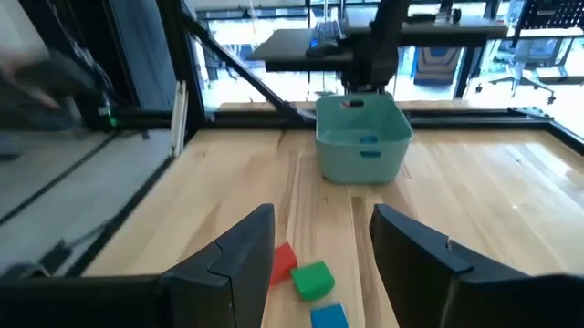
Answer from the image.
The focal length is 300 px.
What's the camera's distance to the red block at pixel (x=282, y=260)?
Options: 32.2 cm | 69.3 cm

32.2 cm

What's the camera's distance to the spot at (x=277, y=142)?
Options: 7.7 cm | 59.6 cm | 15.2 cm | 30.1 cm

59.6 cm

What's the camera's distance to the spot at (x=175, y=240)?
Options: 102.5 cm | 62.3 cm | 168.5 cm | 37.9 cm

37.9 cm

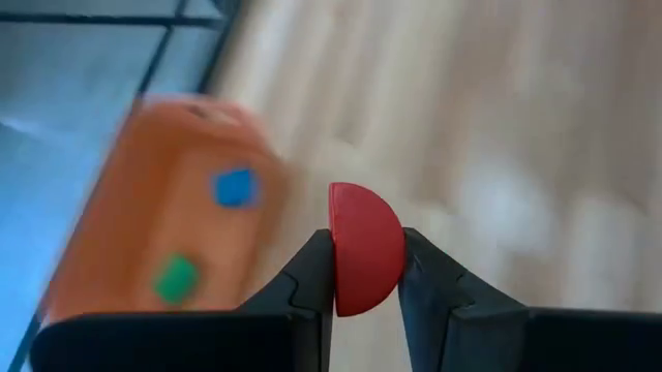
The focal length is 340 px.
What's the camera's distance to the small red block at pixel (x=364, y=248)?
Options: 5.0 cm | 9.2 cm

9.2 cm

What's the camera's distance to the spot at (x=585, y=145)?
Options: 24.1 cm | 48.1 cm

24.1 cm

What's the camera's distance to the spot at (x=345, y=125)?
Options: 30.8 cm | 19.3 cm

30.8 cm

